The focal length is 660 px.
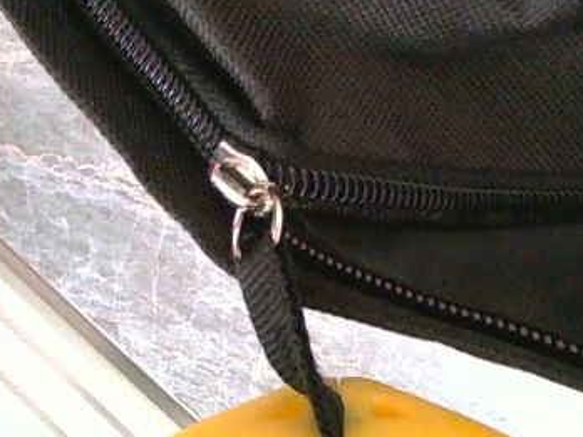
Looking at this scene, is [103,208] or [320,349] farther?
[103,208]

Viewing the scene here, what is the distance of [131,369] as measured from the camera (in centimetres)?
28.2

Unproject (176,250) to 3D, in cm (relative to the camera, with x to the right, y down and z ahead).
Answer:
(-4.3, 1.2, 25.4)

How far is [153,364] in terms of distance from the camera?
275mm

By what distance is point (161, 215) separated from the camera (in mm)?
253

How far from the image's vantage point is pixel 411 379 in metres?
0.22

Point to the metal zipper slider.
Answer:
[238, 179]

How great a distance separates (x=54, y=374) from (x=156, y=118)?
218 mm

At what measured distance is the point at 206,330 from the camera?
257 millimetres

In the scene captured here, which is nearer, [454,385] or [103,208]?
[454,385]

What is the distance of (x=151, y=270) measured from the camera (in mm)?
262

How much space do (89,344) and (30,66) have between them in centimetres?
11.8

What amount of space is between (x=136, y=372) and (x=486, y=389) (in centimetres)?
14.5

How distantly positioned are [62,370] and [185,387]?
67 mm

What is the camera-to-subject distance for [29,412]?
32.1cm

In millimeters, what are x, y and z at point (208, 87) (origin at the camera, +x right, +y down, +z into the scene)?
(-15, -24, 118)

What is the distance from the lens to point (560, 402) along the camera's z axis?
197 mm
